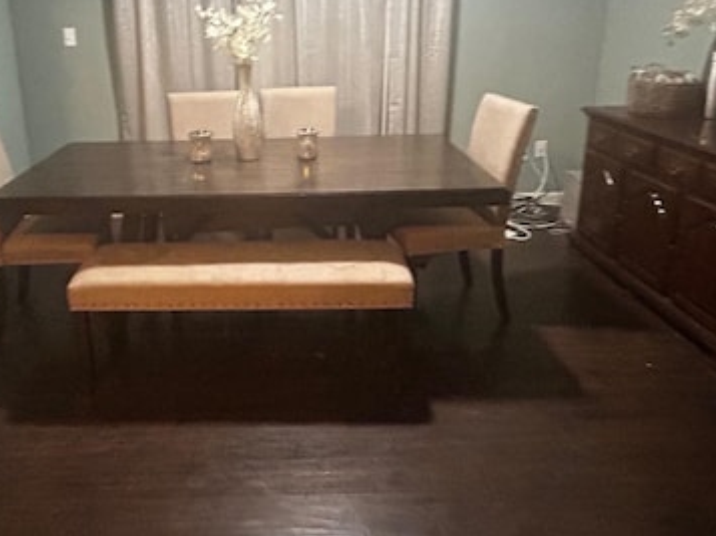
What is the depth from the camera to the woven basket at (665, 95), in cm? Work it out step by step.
Edges: (627, 90), (704, 95)
Actual span across the line of sight: about 34.8 cm
Apparent span = sqrt((704 - 627)^2 + (95 - 90)^2) = 77 px
Focal length: about 620 px
Depth = focal length * actual span / apparent span = 620 * 34.8 / 77 = 280.2 cm
